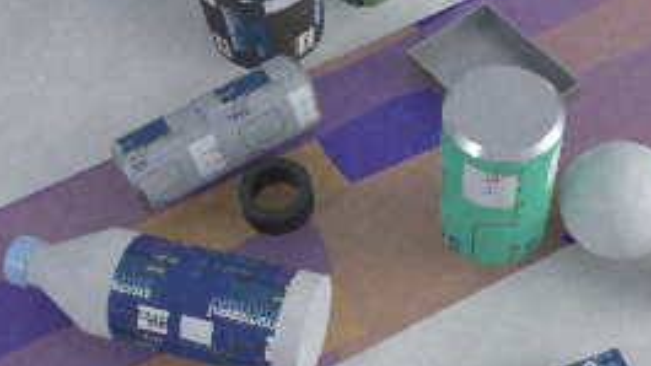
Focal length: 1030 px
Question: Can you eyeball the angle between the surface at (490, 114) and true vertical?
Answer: 90°

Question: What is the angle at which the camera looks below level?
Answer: 57°

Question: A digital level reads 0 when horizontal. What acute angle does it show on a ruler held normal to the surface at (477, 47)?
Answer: 90°

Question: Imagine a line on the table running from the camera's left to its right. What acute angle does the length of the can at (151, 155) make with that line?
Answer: 31°

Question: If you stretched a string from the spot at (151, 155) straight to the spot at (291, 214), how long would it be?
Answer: 9 cm

